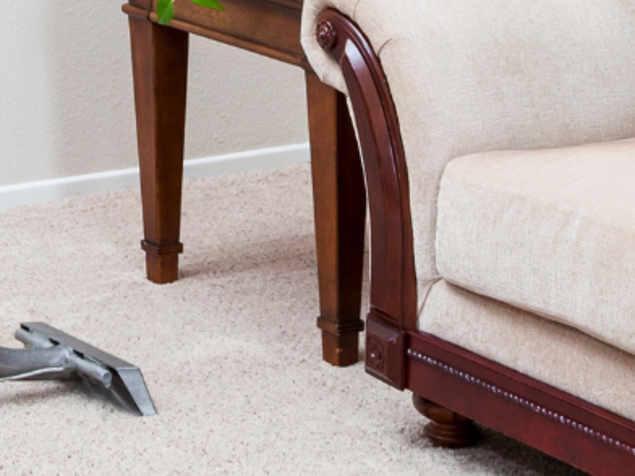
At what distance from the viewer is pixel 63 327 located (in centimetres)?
274

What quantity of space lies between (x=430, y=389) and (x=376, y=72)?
388mm

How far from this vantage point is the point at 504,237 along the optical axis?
1934 millimetres

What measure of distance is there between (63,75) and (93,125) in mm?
115

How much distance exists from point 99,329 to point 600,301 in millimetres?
1091

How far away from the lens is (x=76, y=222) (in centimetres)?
333

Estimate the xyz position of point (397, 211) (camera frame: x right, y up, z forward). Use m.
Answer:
(0.09, 0.03, 2.10)

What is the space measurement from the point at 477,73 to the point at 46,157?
1.58 metres

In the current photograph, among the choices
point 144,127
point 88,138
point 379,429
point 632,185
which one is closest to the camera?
point 632,185

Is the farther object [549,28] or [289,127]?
[289,127]

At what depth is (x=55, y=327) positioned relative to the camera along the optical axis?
8.87ft

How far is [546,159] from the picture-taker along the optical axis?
2006 mm

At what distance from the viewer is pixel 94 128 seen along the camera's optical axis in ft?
11.5

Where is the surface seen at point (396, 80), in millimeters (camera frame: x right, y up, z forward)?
(86, 172, 2031)

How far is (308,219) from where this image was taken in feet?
11.0

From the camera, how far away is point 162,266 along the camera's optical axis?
296 centimetres

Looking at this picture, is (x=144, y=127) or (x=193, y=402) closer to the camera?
(x=193, y=402)

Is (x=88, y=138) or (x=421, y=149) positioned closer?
(x=421, y=149)

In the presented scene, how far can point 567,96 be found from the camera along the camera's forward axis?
2.13 m

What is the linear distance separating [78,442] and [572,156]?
707mm

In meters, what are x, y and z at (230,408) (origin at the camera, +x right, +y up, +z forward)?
(-0.11, -0.22, 2.39)

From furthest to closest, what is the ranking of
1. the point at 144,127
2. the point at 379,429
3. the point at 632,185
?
the point at 144,127, the point at 379,429, the point at 632,185

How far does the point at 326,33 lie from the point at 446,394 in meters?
0.44
